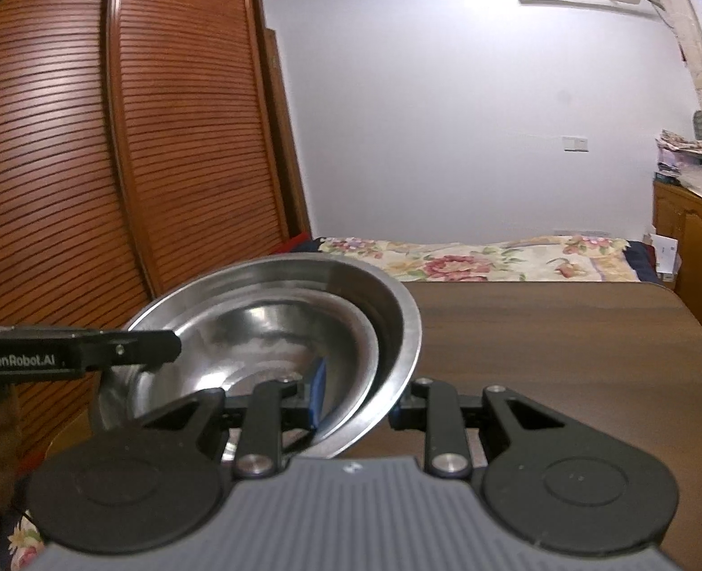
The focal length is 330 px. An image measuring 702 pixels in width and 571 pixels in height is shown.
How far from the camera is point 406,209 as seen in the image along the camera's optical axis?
2.18 meters

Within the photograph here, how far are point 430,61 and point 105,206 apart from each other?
1.93 metres

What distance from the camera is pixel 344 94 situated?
200.5 cm

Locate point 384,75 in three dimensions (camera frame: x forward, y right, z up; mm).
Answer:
(1843, 214, 1360)

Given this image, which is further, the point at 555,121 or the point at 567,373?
the point at 555,121

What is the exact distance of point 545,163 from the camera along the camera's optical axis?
167.5cm

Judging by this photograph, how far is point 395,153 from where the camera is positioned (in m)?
2.05

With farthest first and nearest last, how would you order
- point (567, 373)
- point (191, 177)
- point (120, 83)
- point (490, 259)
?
point (490, 259) > point (191, 177) > point (120, 83) > point (567, 373)

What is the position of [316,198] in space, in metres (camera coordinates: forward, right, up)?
(2.431, -0.259, 0.654)

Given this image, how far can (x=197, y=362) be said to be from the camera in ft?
0.59

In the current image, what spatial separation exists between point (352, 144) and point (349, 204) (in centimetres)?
43.3

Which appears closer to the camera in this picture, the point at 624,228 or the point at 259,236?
the point at 259,236

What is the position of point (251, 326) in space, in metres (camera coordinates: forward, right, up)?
(0.190, -0.059, -0.024)

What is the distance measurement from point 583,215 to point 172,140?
2.18m

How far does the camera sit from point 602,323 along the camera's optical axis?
27.3 centimetres

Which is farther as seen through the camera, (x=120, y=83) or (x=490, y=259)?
(x=490, y=259)

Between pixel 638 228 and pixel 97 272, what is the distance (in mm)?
2679

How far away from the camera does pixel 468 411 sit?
88 millimetres

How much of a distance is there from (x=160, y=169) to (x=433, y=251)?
43.41 inches

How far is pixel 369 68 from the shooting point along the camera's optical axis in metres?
1.85

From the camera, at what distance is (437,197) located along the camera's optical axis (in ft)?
6.75

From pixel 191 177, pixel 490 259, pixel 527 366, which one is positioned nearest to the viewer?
pixel 527 366

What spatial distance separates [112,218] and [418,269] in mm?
1040
